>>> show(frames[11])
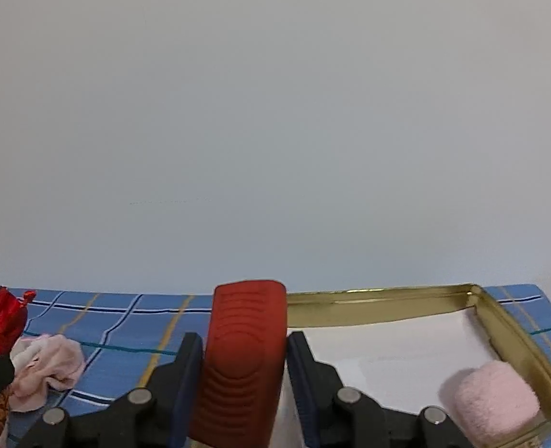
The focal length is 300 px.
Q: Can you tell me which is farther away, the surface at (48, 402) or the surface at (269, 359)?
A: surface at (48, 402)
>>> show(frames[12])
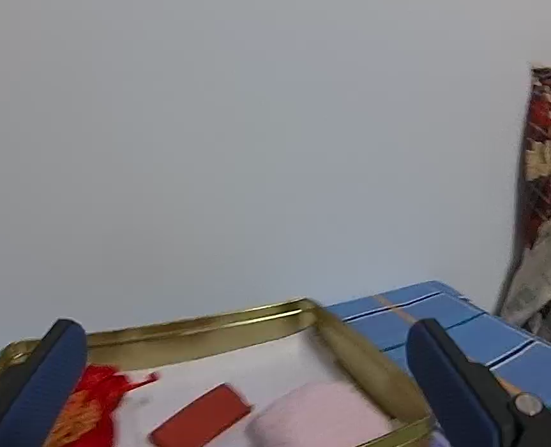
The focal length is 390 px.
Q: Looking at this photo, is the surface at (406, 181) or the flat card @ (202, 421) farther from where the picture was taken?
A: surface at (406, 181)
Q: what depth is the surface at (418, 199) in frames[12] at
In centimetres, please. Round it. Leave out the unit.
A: 49
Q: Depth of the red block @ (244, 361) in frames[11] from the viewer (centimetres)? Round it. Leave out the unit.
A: 10
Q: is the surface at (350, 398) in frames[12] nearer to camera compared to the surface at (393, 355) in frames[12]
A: yes
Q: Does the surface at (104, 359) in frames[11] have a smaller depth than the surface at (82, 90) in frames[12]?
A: yes
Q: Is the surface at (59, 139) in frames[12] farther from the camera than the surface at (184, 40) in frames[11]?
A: yes
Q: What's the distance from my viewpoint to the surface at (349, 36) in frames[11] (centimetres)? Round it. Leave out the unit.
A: 28
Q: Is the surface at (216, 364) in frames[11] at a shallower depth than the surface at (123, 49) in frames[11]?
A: yes
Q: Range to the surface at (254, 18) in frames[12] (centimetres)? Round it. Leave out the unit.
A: 37
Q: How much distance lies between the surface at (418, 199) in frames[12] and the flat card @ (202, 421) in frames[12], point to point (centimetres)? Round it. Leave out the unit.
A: 38
